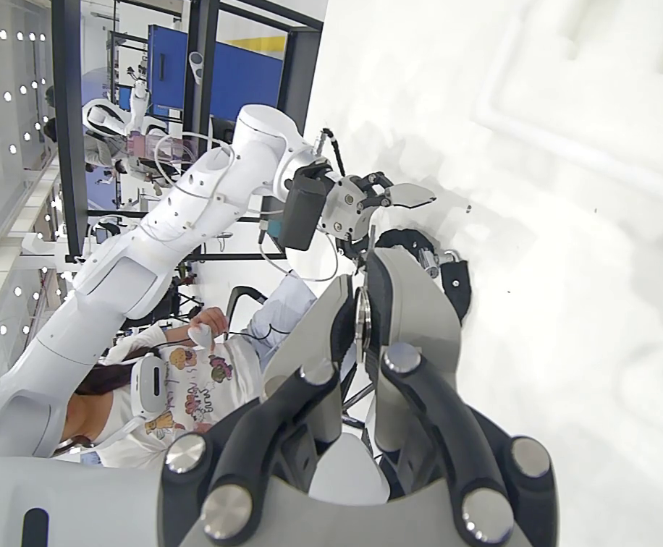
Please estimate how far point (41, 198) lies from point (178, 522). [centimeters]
584.5 cm

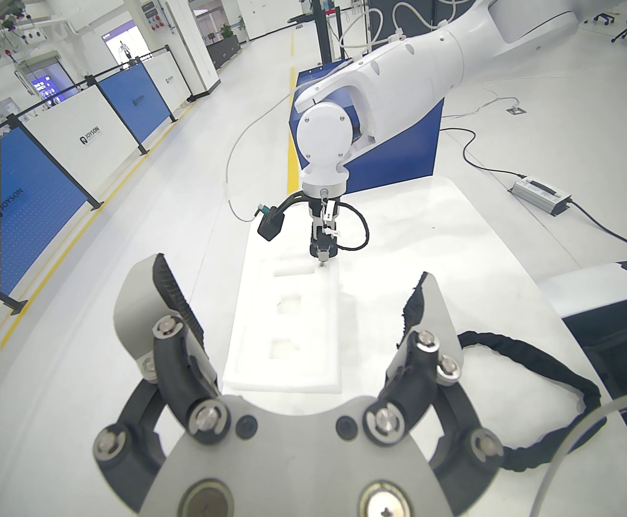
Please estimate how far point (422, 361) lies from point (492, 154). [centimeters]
216.5 cm

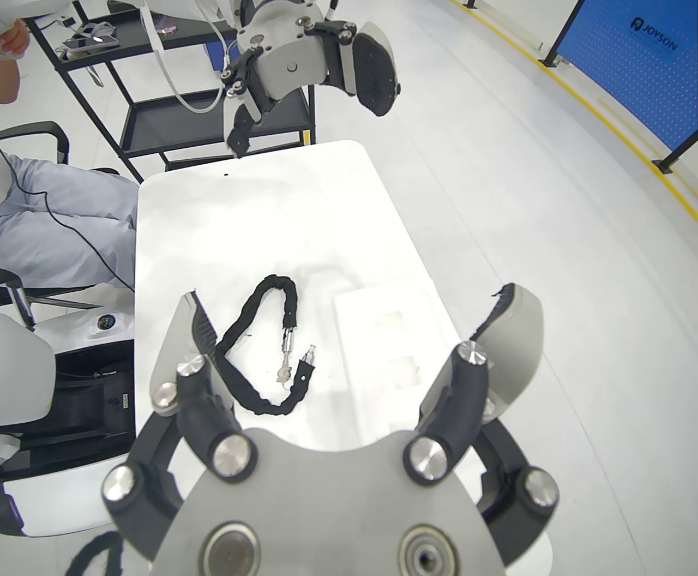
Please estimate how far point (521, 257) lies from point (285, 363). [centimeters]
130.9 cm

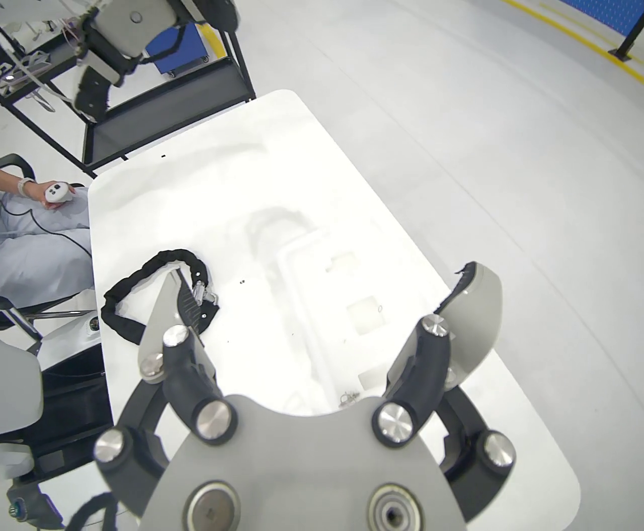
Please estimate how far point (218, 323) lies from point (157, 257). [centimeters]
18.1 cm

